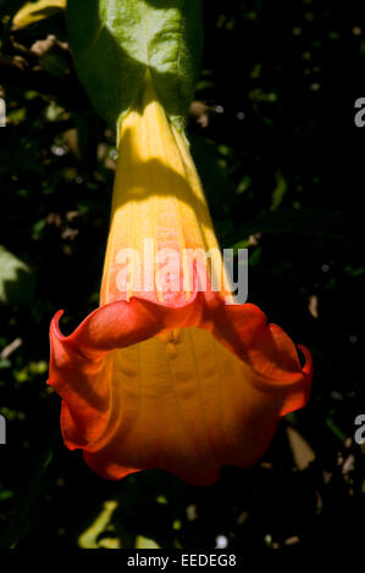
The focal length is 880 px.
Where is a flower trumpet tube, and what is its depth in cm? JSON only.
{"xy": [170, 332], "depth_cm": 31.8}
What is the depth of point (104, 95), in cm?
32.1
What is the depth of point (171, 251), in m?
0.281
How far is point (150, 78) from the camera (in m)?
0.322
